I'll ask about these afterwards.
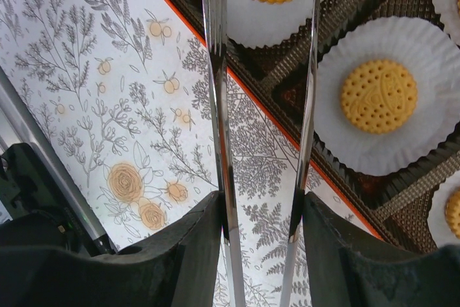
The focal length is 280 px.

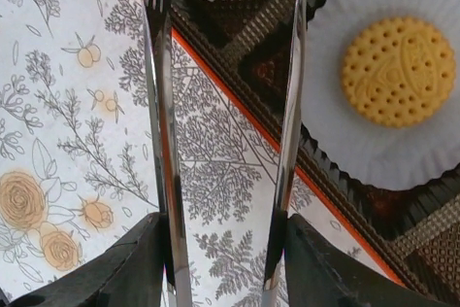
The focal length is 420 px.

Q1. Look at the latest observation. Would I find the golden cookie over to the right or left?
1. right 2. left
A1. 1

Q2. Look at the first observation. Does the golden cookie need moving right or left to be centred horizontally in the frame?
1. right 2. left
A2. 2

